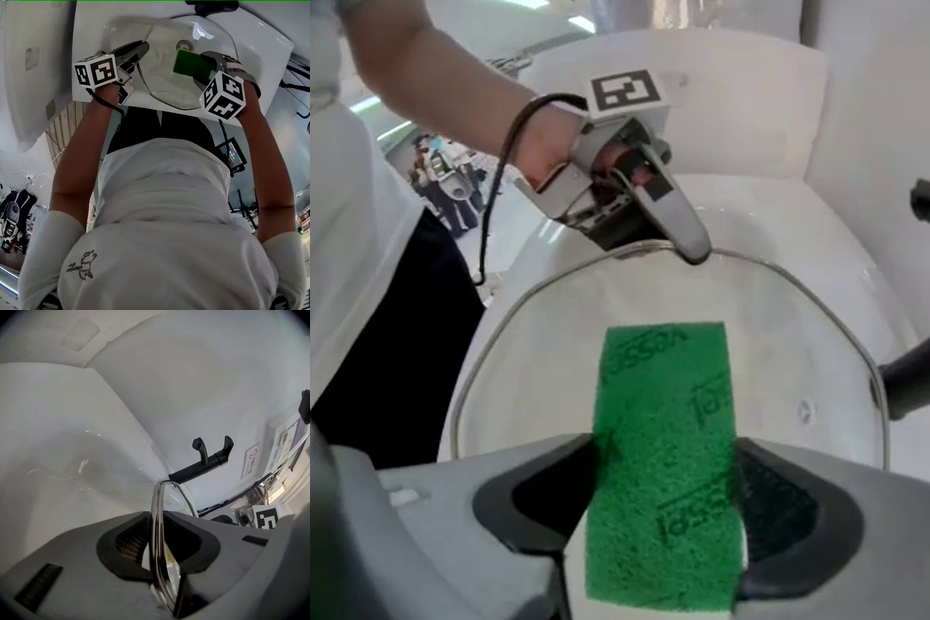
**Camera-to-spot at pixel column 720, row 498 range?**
0.064 metres

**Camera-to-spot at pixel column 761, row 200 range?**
0.249 metres

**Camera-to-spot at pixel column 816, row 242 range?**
0.184 metres

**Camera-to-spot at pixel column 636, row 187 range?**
0.153 metres

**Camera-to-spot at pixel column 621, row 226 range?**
0.203 metres

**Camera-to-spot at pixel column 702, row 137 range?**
0.301 metres

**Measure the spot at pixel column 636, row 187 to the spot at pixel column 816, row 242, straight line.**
0.214 metres

